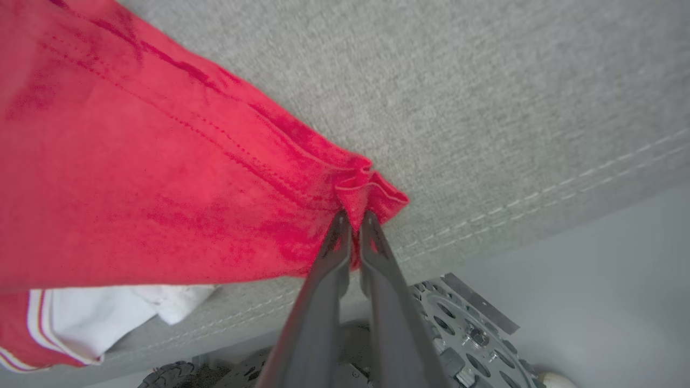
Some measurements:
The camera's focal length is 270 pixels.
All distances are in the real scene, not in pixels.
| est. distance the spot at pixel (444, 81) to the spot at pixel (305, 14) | 6 cm |
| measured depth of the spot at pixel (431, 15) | 9 cm |
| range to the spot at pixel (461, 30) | 9 cm |
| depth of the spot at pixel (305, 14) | 10 cm |
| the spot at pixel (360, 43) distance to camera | 10 cm |
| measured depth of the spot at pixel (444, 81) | 10 cm |
